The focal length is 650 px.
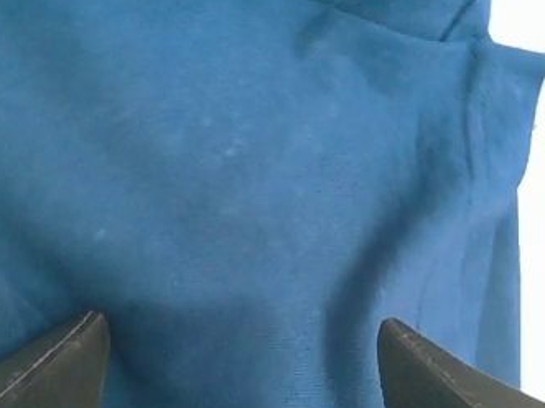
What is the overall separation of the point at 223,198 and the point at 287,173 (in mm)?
19

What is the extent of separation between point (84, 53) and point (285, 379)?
9.1 centimetres

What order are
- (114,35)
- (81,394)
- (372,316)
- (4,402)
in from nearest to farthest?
(4,402)
(81,394)
(114,35)
(372,316)

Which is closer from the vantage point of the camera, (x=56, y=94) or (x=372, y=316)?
(x=56, y=94)

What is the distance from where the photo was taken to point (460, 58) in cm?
19.6

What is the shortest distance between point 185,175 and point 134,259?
0.90 inches

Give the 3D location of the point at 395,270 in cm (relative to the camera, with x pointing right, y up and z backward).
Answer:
(3.4, -1.9, -17.9)

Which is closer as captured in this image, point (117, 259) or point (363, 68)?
point (117, 259)

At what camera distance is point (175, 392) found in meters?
0.153

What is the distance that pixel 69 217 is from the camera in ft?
0.456

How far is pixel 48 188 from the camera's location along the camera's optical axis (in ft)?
0.450

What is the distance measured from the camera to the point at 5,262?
5.33 inches

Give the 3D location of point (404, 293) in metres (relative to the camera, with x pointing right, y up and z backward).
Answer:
(0.037, -0.025, -0.183)

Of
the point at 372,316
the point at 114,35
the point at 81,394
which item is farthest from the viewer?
the point at 372,316

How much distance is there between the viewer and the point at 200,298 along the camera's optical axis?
0.499 feet

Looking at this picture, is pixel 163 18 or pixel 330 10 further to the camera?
pixel 330 10

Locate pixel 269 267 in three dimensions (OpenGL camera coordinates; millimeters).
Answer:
(-1, -16, -160)

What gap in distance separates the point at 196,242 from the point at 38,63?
53mm

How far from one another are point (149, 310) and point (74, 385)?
0.100ft

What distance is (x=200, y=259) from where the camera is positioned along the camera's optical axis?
152 mm

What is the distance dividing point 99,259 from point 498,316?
0.466 feet

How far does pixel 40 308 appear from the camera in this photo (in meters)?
0.139

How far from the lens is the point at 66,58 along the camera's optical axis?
5.55 inches
